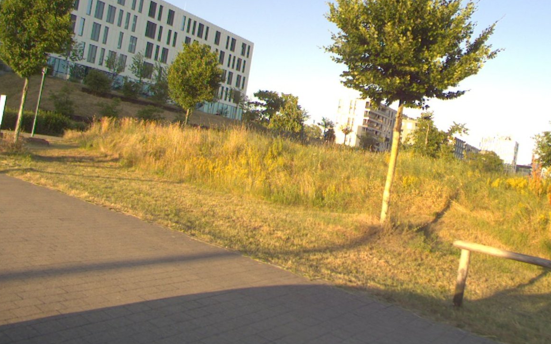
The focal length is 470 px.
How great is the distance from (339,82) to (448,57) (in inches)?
84.5

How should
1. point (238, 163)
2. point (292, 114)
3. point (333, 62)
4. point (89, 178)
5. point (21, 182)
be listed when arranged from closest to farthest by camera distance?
point (333, 62) → point (21, 182) → point (89, 178) → point (238, 163) → point (292, 114)

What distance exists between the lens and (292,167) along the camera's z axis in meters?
15.3

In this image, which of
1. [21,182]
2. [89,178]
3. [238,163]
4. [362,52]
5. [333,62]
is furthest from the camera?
[238,163]

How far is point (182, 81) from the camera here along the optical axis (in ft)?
73.8

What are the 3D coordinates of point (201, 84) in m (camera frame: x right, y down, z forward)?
(-3.44, -4.04, 22.65)

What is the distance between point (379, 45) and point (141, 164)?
31.6ft

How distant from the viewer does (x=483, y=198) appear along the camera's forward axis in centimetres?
1043

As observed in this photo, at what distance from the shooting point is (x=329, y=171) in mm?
14170

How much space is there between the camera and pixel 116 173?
1487 cm

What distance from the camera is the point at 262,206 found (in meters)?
11.2

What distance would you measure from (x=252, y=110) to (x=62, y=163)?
202 ft

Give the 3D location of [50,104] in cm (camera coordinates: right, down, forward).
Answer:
(-2069, -620, 4625)

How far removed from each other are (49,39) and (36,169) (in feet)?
13.7

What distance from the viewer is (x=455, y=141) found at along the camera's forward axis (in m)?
22.4

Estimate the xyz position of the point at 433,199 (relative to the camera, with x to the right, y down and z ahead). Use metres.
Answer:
(3.80, 0.66, 10.90)

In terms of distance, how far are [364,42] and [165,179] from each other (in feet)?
27.8

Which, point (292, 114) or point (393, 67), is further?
point (292, 114)

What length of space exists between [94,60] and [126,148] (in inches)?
2679

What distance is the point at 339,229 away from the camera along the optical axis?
8600 mm

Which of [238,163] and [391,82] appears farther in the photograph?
[238,163]

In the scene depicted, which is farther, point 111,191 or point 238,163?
point 238,163

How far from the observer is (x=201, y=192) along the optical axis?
12872 millimetres
